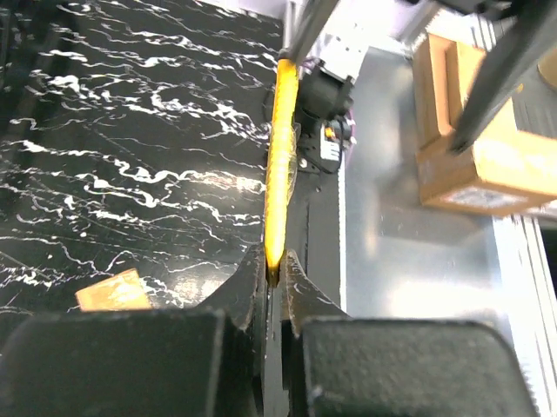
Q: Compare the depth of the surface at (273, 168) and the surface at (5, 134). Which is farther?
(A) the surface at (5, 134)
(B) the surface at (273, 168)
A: A
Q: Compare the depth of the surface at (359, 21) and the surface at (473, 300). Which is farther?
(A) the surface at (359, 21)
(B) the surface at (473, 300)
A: B
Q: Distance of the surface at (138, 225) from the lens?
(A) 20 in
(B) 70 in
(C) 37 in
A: A
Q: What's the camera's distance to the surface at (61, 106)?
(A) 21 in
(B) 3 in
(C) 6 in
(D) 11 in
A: A
